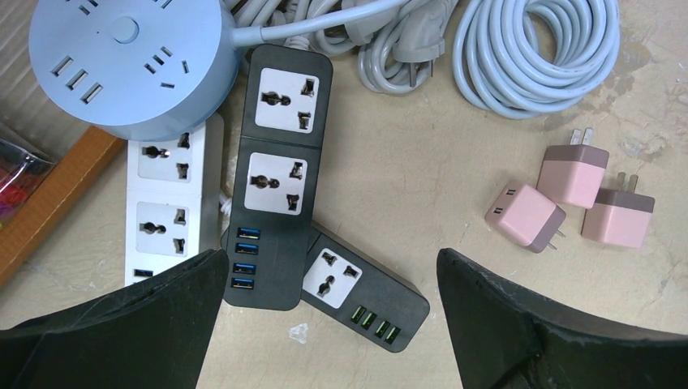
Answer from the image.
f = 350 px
Which is further off, the white strip at column 165, row 203 or the spot at pixel column 482, row 243?
the spot at pixel column 482, row 243
i need the depth for the round blue hub at column 126, row 61
(in centimetres) No need to be exact.
about 19 cm
What's the camera's distance to the black power strip at column 277, row 173? (in centimetres) No need to be exact.
about 21 cm
What's the depth to the spot at pixel column 36, row 241? (in centimetres) No need to be exact.
about 23 cm
Where along the depth axis is the spot at pixel column 11, row 195, counting from the camera? (in centimetres) No need to be exact.
about 22 cm
Under 3 cm from the camera, the spot at pixel column 564, row 361? Reply YES or NO.
NO
Tell me the distance between the round blue hub at column 126, row 61 and the white strip at column 165, row 203. (in centimetres) No need to be exact.
about 9 cm
